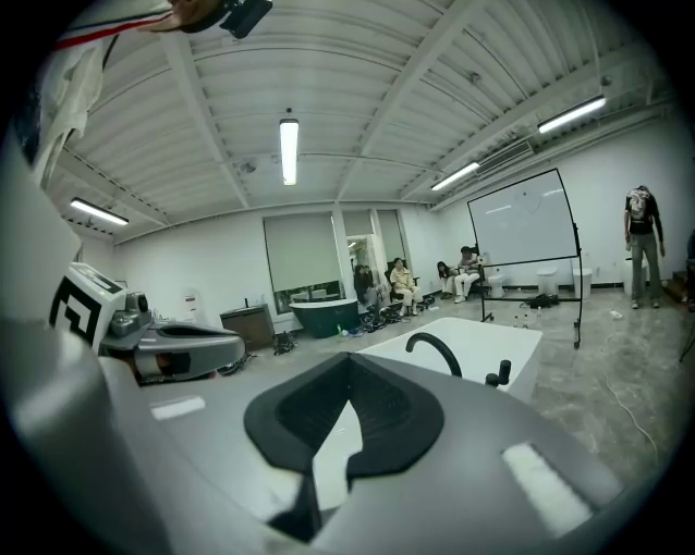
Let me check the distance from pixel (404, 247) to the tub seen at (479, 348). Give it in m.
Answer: Roughly 3.49m
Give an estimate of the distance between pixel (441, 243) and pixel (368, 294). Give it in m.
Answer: Roughly 2.80m
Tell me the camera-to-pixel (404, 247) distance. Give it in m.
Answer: Roughly 4.03m
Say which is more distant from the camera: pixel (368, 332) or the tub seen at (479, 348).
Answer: Pixel (368, 332)
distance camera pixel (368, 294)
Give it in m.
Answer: Roughly 3.34m
